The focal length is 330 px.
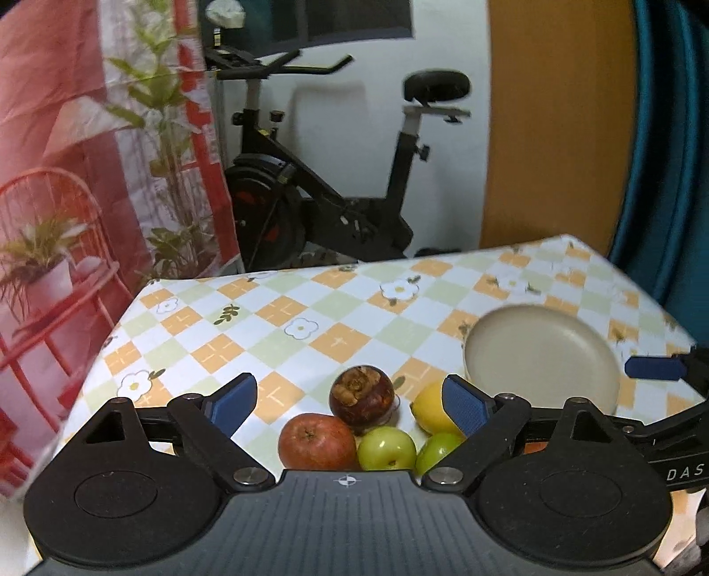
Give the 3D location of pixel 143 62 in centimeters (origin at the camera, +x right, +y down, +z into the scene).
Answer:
(-58.1, -67.3, 61.5)

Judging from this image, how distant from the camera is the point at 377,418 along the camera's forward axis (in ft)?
0.902

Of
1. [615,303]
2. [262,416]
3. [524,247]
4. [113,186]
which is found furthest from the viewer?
[113,186]

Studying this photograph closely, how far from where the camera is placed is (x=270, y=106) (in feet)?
4.071

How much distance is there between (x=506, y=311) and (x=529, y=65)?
46.6cm

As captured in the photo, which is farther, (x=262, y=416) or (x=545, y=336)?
(x=545, y=336)

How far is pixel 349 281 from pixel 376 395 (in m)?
0.256

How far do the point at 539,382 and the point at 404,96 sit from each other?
30.15 inches

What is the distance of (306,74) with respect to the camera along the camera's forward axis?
1.110m

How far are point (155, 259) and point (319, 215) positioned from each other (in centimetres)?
59.4

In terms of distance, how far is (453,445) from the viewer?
234mm

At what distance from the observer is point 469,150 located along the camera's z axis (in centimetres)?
108.7

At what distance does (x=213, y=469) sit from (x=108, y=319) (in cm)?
92.4

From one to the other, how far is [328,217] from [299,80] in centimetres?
61.7

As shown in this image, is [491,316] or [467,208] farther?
[467,208]

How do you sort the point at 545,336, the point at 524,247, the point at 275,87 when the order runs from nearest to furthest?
the point at 545,336, the point at 524,247, the point at 275,87

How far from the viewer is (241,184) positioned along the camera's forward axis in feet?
3.813

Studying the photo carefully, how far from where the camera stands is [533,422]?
0.263 feet

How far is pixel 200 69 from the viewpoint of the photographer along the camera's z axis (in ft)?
2.658

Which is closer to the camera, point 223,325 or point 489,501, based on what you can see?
point 489,501

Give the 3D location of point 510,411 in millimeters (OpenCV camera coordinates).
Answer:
(47, 32, 85)

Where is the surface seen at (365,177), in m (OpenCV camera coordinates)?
(0.067, -0.502, 1.298)

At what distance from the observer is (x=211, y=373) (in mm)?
366
